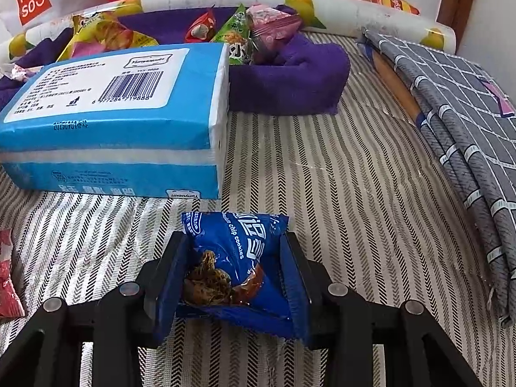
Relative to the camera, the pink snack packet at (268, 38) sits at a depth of 22.0 cm.
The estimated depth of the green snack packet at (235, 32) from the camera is 20.0 cm.
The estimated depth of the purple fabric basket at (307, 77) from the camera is 17.5 cm.
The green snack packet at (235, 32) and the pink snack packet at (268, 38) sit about 3.7 cm from each other.
